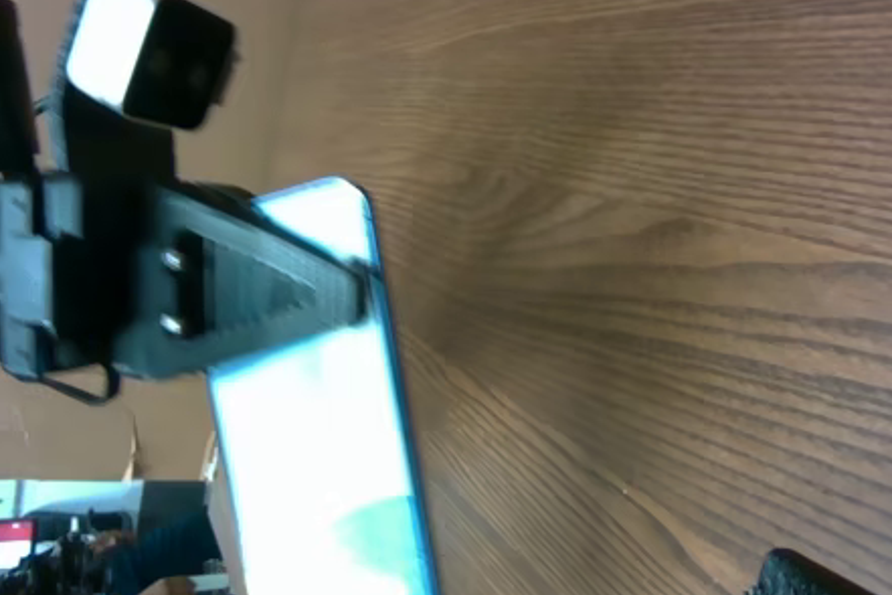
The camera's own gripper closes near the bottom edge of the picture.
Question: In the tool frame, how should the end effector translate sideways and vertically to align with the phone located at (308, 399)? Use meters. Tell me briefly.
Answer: Go 0.044 m left and 0.036 m down.

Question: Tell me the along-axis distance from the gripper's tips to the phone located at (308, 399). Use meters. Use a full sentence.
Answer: Counting only the direction the gripper points, the phone located at (308, 399) is ahead of the jaw tips by 0.116 m.

